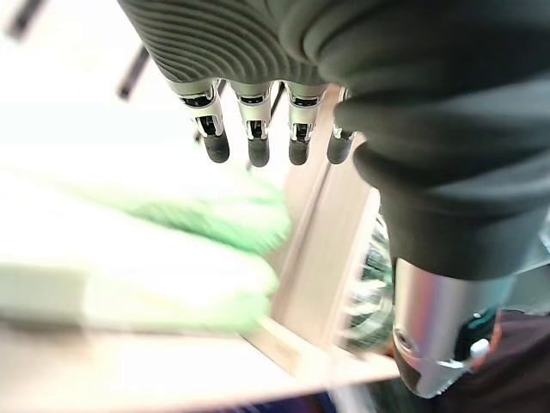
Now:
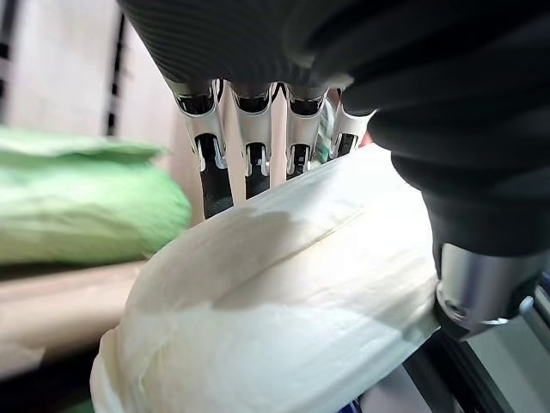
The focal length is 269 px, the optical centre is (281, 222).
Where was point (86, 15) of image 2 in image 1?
[242, 165]
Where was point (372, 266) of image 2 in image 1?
out of view
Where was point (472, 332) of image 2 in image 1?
on the gripper
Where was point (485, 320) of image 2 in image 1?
on the gripper
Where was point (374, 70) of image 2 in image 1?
on the gripper
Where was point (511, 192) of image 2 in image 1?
on the gripper
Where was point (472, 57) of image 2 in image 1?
on the gripper
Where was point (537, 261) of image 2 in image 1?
on the gripper
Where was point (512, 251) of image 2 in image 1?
on the gripper
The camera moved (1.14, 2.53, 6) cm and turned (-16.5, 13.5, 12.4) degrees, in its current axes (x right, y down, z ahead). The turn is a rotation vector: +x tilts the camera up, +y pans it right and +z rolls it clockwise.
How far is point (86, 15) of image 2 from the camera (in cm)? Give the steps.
In image 1: (242, 165)
Lens distortion: small
With the camera's turn undone = (242, 165) rotated by (16.5, -13.5, -12.4) degrees = (142, 88)
Parallax in y = 88 - 15 = 73 px
Pixels from centre = 88 - 222 = -134 px
Depth = (focal length * move down - pixels from centre * move ahead) / parallax = (269 * 2.53 - (-134) * 6) / 73 = (680.57 - (-804)) / 73 = 1484.57 / 73 = 20.3 cm
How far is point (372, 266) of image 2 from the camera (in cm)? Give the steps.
In image 1: out of view, so can't triangulate
Depth ~ 9.2 cm
